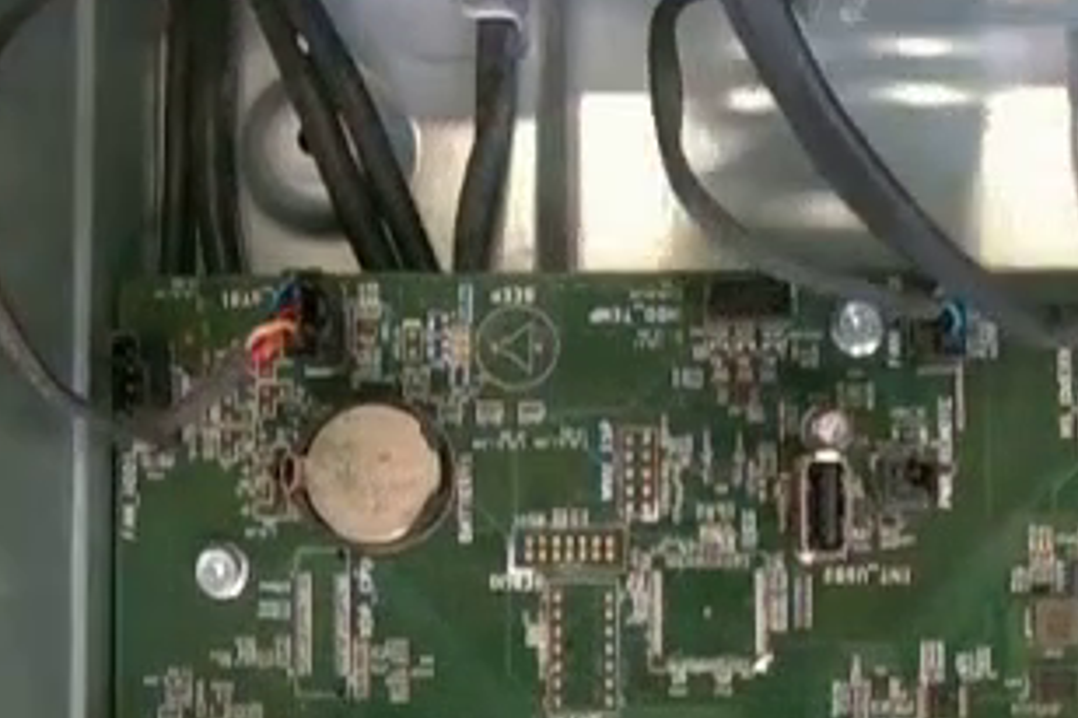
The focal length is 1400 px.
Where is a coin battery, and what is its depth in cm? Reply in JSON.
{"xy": [376, 481], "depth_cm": 20.0}
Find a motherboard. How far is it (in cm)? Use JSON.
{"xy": [736, 618], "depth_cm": 20.4}
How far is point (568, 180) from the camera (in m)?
0.222
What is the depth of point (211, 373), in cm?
19.0
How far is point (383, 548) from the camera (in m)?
0.204
